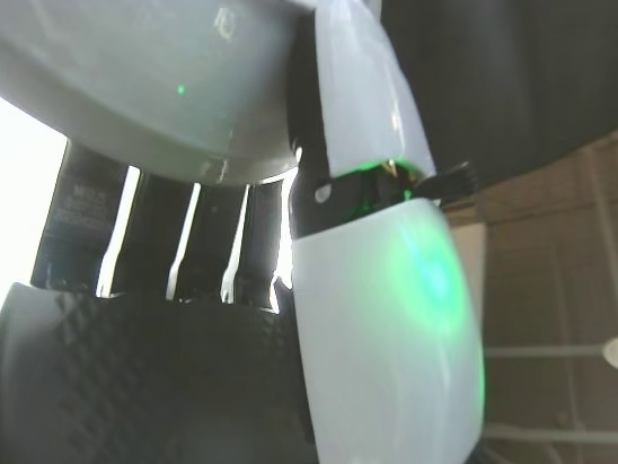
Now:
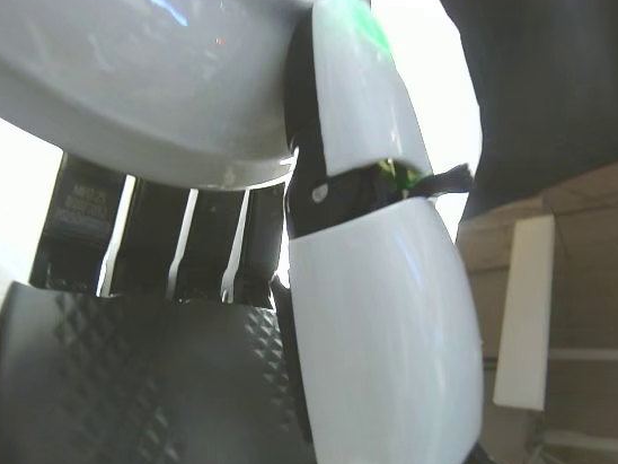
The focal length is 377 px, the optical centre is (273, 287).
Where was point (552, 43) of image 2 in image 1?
[469, 57]
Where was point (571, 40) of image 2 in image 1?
[485, 55]
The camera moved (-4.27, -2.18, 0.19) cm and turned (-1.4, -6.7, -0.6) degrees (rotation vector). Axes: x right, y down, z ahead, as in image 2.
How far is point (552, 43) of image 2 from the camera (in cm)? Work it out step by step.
Match in image 1: (469, 57)
Lens distortion: too large to triangulate
Depth by eye ≈ 73.8 cm
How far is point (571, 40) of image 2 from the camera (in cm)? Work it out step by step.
Match in image 1: (485, 55)
Lens distortion: too large to triangulate
Depth by eye ≈ 72.6 cm
